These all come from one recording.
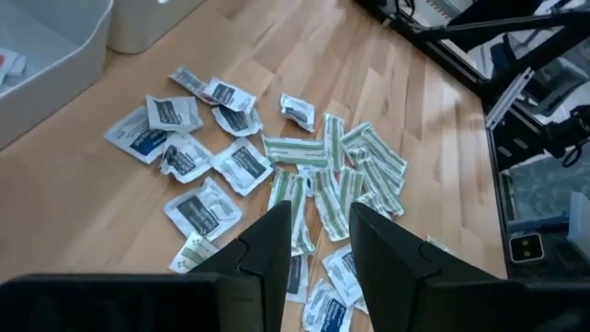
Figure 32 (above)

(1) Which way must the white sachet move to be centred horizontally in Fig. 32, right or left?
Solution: right
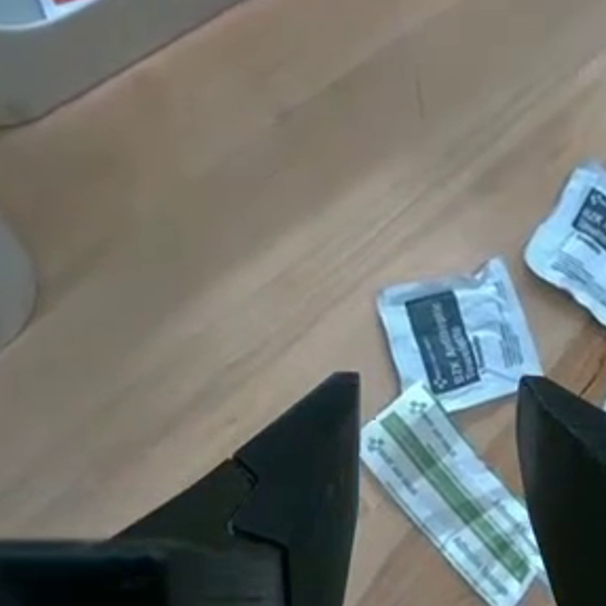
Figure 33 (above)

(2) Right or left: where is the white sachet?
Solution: right
